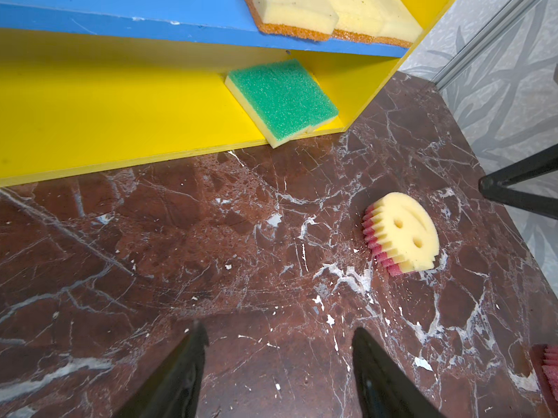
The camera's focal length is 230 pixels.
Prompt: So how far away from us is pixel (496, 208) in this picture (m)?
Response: ~0.506m.

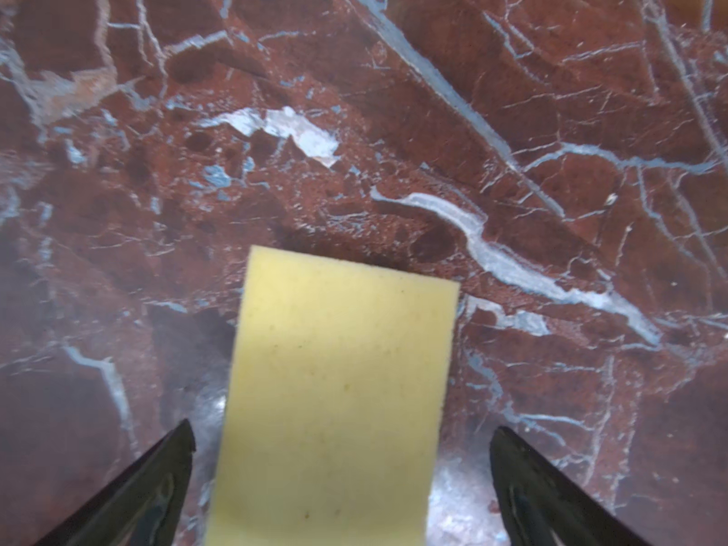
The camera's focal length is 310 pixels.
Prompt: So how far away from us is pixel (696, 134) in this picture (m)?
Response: ~0.137m.

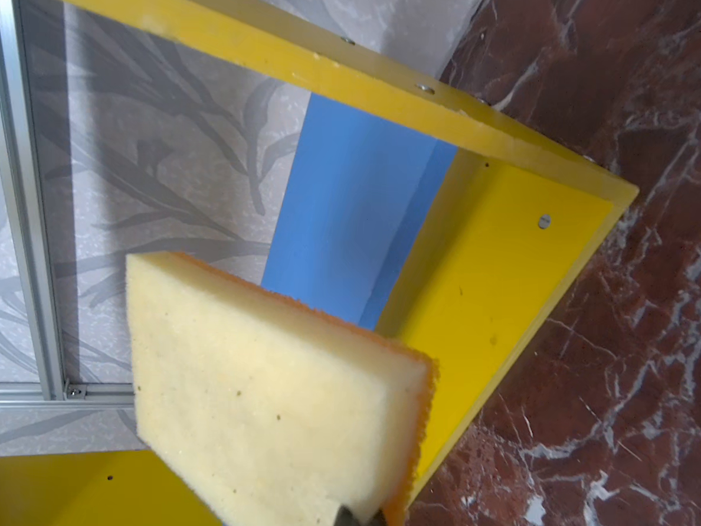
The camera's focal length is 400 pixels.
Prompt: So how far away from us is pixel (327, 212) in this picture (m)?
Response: ~0.284m.

